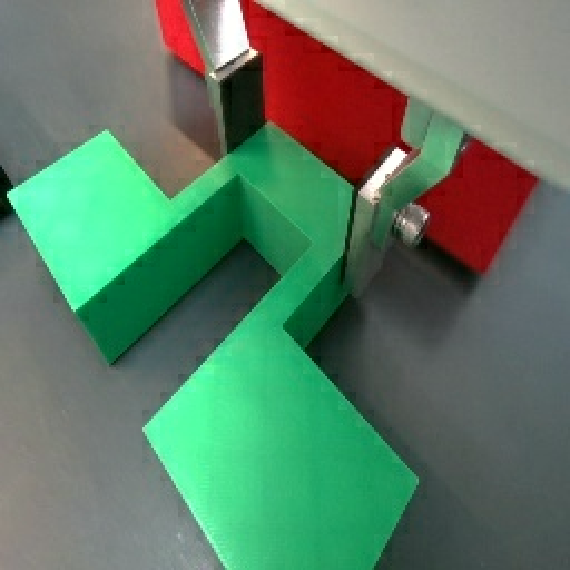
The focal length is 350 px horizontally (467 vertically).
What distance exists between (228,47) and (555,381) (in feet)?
0.55

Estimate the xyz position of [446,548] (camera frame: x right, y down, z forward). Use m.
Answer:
(0.055, 0.065, 0.112)

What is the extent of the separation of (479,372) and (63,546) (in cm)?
15.9

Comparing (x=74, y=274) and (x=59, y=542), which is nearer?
(x=59, y=542)

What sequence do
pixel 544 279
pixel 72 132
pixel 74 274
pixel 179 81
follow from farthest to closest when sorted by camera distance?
pixel 179 81 → pixel 72 132 → pixel 544 279 → pixel 74 274

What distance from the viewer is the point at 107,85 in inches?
9.26

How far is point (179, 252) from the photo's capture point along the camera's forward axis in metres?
0.16

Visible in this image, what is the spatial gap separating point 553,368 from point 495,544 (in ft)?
0.20

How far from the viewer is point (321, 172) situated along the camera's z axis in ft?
0.52

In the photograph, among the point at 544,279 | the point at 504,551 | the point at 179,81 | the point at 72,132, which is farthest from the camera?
the point at 179,81

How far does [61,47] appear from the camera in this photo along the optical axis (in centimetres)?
25.8

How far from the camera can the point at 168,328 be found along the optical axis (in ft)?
0.49

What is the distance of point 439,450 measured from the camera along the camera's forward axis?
0.13 m

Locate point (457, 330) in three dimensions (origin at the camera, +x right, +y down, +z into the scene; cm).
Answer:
(7.6, 1.5, 14.8)

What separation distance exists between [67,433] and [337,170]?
15.1 cm

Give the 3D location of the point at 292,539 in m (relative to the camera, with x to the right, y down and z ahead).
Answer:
(0.004, 0.051, 0.092)

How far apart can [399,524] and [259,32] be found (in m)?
0.18

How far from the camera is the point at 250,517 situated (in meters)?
0.09

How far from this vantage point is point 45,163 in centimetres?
19.9

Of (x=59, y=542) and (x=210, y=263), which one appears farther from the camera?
(x=210, y=263)

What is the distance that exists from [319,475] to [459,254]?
0.10m

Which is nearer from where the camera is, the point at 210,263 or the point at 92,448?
the point at 92,448

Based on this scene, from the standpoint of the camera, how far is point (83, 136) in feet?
0.69
